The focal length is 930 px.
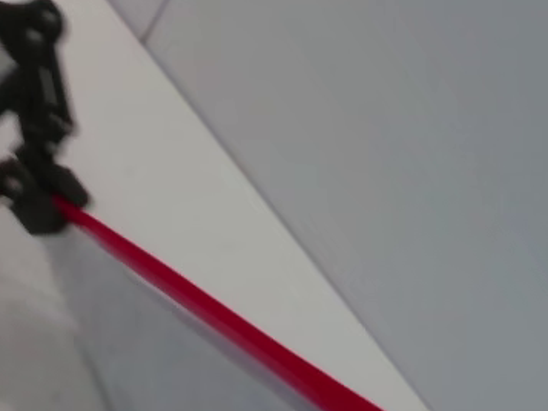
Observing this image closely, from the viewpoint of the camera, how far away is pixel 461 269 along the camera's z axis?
0.506m

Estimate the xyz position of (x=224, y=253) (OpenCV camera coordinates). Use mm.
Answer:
(-28, 28, 531)

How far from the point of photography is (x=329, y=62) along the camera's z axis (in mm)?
536

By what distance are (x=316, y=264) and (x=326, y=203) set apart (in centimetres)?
4.0

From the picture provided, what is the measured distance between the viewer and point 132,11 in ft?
2.102

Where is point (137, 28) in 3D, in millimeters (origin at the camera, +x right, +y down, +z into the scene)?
(-94, -122, 638)

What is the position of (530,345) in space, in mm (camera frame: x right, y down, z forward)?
(133, 73, 486)

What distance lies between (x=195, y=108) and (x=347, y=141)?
0.406 ft

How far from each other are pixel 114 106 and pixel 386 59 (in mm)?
174

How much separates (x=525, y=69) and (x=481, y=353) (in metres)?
0.155

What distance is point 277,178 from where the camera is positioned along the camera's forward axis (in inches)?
22.86

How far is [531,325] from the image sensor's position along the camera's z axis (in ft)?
1.585

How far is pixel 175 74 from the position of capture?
623 mm

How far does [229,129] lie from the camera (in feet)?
1.967

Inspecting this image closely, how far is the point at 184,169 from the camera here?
0.568m

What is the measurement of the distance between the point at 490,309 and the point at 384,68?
0.143 m

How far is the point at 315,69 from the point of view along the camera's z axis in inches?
21.43

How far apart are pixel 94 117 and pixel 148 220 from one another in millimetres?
82
